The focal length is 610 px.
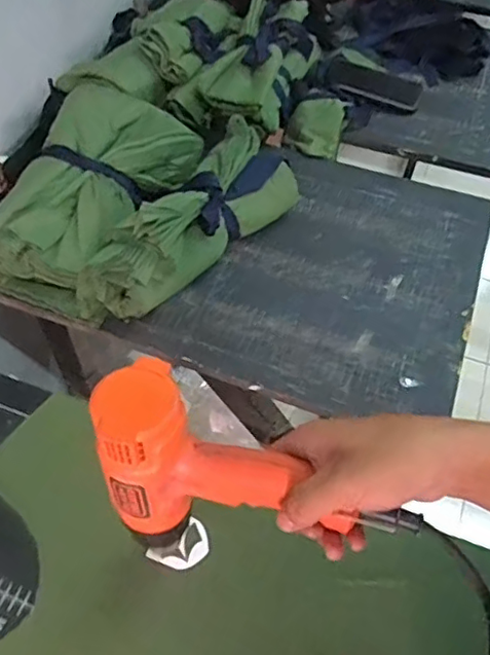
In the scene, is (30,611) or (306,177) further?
(306,177)

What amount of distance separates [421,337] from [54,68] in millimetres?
700

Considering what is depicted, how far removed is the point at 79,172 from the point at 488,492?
59.8 cm

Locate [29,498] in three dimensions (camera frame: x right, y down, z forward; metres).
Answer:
(-0.213, 0.168, 0.598)

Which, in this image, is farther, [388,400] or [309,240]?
[309,240]

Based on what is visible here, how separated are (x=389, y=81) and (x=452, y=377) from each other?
0.530 metres

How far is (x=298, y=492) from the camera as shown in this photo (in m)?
0.382

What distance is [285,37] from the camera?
92.0 cm

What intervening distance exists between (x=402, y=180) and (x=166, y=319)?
1.312ft

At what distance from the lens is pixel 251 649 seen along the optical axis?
0.534 m

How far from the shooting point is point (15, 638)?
53.7cm

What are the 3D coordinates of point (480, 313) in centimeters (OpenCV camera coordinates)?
(62.9, -3.9, 167.0)

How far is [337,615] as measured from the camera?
21.60 inches

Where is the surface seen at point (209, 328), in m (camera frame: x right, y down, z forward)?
(-0.042, 0.001, 0.712)

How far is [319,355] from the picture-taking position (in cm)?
69.8

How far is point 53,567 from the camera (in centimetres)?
56.9

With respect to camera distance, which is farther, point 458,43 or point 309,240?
point 458,43

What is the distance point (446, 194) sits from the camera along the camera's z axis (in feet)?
2.756

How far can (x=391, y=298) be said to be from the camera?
2.459 ft

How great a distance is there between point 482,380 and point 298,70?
100.2 centimetres

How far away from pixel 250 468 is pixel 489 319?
1.411 metres

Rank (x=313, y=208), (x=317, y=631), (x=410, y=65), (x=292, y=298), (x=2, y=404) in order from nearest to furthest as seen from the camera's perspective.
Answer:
(x=317, y=631) → (x=2, y=404) → (x=292, y=298) → (x=313, y=208) → (x=410, y=65)

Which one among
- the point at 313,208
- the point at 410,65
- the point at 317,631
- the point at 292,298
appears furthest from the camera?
the point at 410,65
